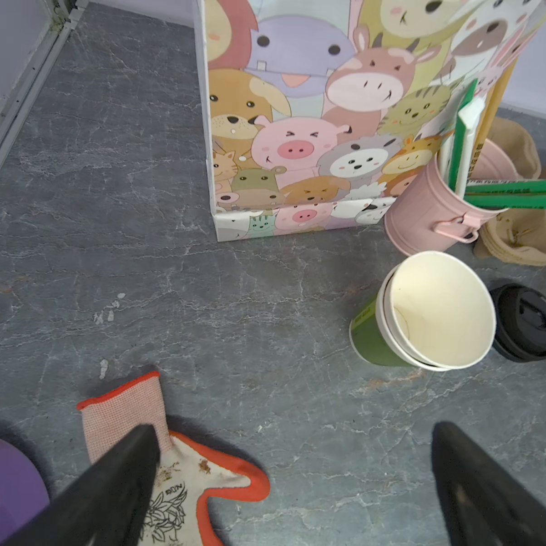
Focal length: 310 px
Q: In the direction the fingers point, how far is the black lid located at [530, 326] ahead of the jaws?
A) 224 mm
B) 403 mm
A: A
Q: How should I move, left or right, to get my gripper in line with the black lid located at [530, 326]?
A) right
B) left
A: A
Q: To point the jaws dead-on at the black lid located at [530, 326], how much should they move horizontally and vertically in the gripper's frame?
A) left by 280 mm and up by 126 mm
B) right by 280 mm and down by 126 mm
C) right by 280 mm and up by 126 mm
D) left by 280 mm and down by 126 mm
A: B
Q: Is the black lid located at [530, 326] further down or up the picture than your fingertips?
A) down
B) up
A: B
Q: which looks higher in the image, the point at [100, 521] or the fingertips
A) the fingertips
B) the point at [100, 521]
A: A
